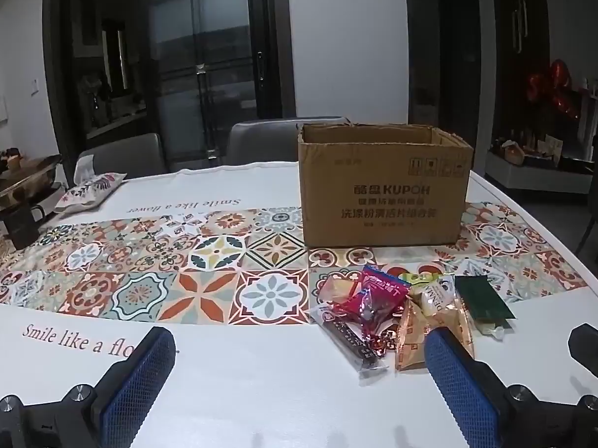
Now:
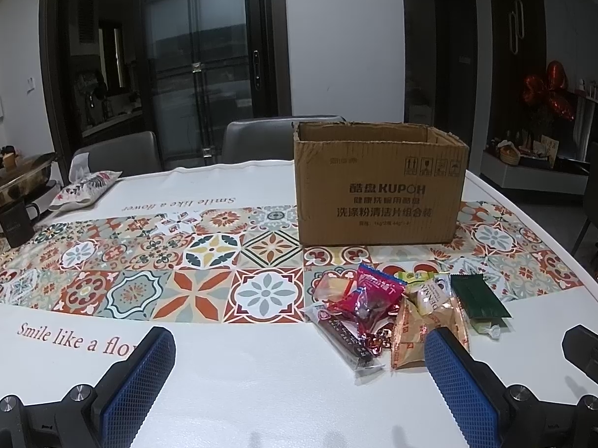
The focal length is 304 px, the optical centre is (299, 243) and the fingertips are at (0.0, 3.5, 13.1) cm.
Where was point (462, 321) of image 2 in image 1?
[466, 323]
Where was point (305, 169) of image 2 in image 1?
[309, 170]
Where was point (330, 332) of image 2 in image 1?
[335, 333]
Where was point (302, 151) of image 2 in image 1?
[306, 152]
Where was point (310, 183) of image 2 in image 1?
[315, 184]
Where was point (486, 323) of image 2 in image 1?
[490, 324]
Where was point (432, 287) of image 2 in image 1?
[436, 289]
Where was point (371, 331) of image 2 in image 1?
[375, 332]
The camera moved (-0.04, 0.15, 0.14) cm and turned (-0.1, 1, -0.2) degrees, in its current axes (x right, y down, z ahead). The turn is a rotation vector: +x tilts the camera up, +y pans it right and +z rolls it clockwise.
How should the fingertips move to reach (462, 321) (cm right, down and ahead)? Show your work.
In image 1: (466, 323)
Lens distortion: too large to triangulate
Depth by eye ≈ 26.1 cm
Right of the camera ≈ 16.0 cm
Down from the camera ≈ 7.7 cm
Offset = (right, down, depth) - fingertips = (16.0, 7.7, 26.1) - (0.0, 3.5, 13.1) = (16.0, 4.2, 13.0) cm
Between the fingers? no
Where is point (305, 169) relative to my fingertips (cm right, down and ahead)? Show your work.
In image 1: (309, 170)
Lens distortion: small
With the camera's turn undone = (309, 170) rotated by (0.1, -1, 0.2) degrees = (304, 169)
Shift in x = 304 - 305 = -1 px, too small to triangulate
Depth by eye ≈ 36.4 cm
Right of the camera ≈ 0.7 cm
Down from the camera ≈ -9.1 cm
Offset = (right, down, depth) - fingertips = (0.7, -9.1, 36.4) - (0.0, 3.5, 13.1) = (0.7, -12.6, 23.3) cm
Between the fingers? no
